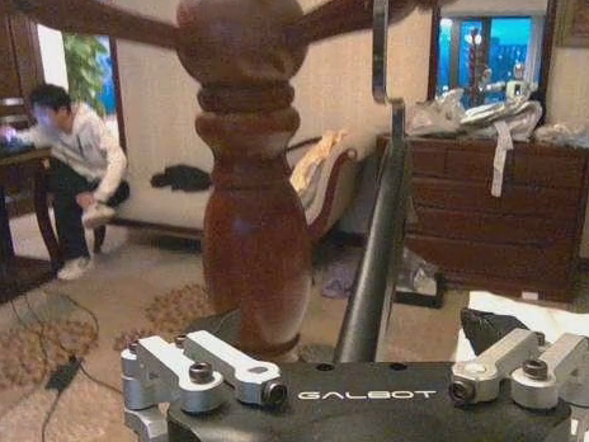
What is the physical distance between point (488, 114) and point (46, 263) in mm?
2861

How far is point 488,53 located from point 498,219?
1040 millimetres

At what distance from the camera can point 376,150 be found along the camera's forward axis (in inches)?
117.10

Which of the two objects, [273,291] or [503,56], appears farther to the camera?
[503,56]

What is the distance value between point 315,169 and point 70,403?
1.67 m

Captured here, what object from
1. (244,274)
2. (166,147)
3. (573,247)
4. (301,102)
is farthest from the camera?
(166,147)

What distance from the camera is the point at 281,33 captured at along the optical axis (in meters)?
0.32

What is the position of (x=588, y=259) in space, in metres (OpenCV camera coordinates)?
(1.934, 0.256, 3.173)

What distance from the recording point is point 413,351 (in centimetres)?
238.1

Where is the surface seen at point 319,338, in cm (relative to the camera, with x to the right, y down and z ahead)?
(12.6, 58.3, 250.5)

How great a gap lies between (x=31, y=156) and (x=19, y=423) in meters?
1.54

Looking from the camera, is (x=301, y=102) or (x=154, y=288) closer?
(x=154, y=288)

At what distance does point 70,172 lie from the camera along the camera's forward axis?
312.7cm

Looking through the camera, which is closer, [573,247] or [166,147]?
[573,247]

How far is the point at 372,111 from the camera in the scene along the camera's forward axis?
11.006 ft

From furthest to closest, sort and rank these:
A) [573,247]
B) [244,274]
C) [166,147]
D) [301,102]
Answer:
[166,147], [301,102], [573,247], [244,274]

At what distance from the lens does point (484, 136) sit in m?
2.75

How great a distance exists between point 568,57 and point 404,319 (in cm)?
185.9

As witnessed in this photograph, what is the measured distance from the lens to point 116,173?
3082 mm

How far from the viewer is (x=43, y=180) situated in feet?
10.10

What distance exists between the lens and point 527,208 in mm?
2731

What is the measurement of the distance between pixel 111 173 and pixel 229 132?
2.94 m

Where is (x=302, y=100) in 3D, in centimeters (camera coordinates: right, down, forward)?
(6.2, -85.0, 352.1)
